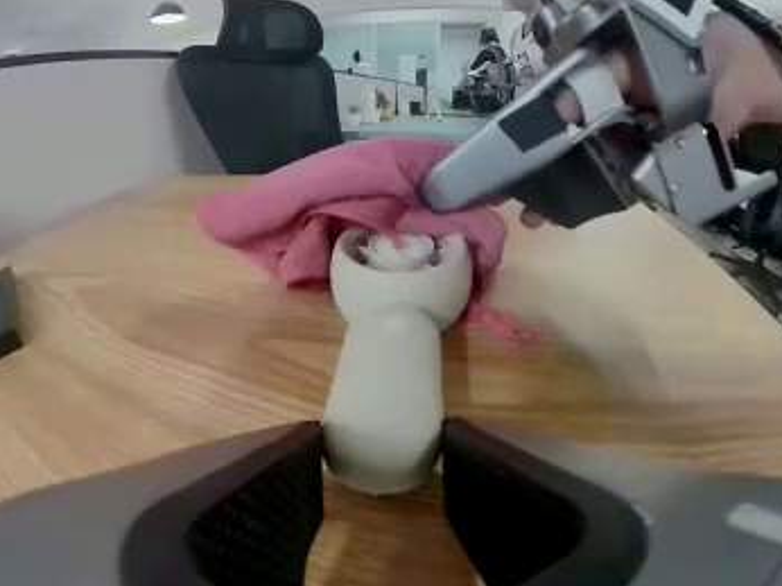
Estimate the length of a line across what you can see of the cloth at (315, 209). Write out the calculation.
Actual size ≈ 17.3 cm
Edge pixels: (202, 201), (502, 223)
Apparent size = √((502 − 202)² + (223 − 201)²) = 301 px
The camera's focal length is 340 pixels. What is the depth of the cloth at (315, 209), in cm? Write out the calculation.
Depth = focal length × actual size / apparent size = 340 × 17.3 / 301 = 19.5 cm
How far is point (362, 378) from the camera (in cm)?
11.0
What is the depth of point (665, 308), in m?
0.189
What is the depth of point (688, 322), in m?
0.175
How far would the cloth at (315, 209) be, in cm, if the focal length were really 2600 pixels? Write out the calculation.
Depth = focal length × actual size / apparent size = 2600 × 17.3 / 301 = 149.4 cm
